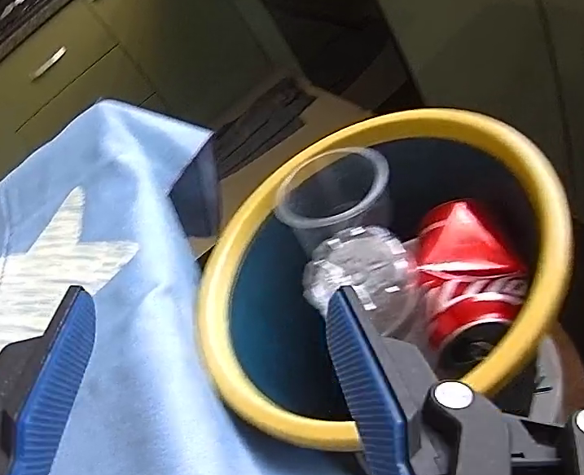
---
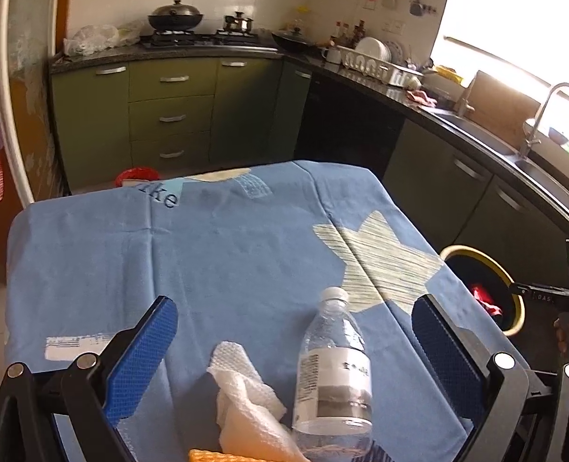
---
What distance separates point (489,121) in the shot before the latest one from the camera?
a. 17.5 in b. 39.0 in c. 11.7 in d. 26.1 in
c.
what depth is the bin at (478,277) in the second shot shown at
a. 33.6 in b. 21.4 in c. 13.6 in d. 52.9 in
b.
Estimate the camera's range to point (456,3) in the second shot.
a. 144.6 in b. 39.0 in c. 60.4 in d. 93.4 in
b.
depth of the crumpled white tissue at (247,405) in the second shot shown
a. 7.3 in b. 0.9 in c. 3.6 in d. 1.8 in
a.
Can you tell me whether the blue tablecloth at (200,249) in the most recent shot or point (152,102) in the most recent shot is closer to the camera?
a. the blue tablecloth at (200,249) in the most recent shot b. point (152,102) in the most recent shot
a.
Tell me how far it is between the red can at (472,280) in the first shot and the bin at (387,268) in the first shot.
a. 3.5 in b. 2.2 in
b.
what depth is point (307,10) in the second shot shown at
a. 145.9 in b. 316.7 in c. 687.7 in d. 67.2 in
d.
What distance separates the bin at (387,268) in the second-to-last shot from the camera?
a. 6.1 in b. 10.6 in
b.
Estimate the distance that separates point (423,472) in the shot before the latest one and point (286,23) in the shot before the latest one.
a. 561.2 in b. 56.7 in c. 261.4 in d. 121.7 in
b.
